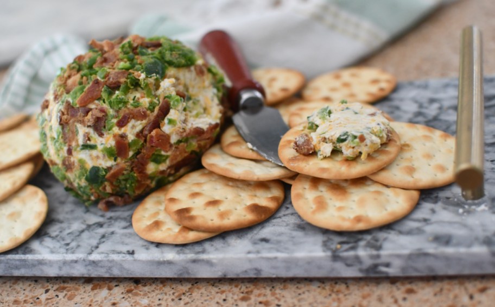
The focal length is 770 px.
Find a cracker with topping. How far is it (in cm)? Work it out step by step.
Pixel: (340, 143)
Opposite edges: (278, 149), (398, 137)
Size in pixels = √((398 − 278)² + (149 − 137)²) = 121 px
True size ≈ 6.2 cm
Distance = focal length × true size / size in pixels = 770 × 6.2 / 121 = 39.5 cm
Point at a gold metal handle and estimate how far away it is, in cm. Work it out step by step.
Pixel: (470, 117)
Opposite edges: (470, 25), (470, 200)
Size in pixels = 200 − 25 = 175 px
True size ≈ 8.3 cm
Distance = focal length × true size / size in pixels = 770 × 8.3 / 175 = 36.5 cm
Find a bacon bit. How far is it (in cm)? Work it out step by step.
Pixel: (157, 118)
Opposite edges: (144, 136), (169, 101)
Size in pixels = √((169 − 144)² + (136 − 101)²) = 43 px
True size ≈ 2.3 cm
Distance = focal length × true size / size in pixels = 770 × 2.3 / 43 = 41.2 cm
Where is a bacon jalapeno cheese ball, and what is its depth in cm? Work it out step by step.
Pixel: (129, 117)
Opposite edges: (49, 164), (214, 68)
Size in pixels = √((214 − 49)² + (164 − 68)²) = 191 px
True size ≈ 10.4 cm
Distance = focal length × true size / size in pixels = 770 × 10.4 / 191 = 41.9 cm
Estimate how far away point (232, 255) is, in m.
0.37
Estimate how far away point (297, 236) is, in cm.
37.7
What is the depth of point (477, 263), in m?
0.35
